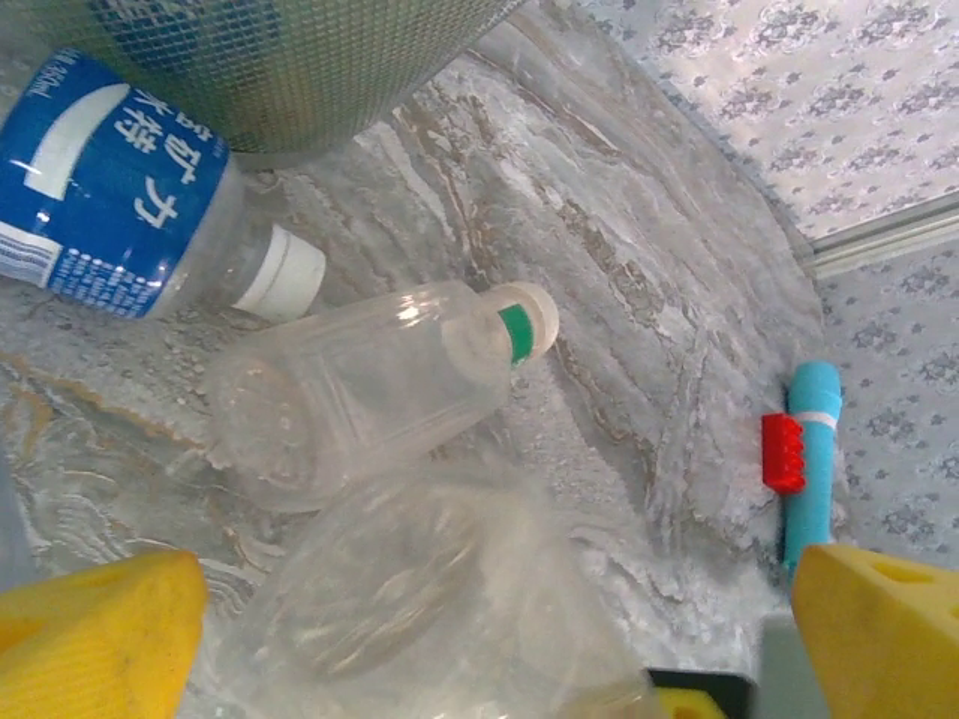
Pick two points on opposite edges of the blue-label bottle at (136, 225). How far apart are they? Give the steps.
True size ≈ 6.0 cm
Opposite edges: (107, 310), (177, 108)
Size in pixels = √((177 − 107)² + (310 − 108)²) = 214 px
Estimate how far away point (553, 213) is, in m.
0.377
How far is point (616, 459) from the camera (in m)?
0.365
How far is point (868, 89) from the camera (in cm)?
56.3
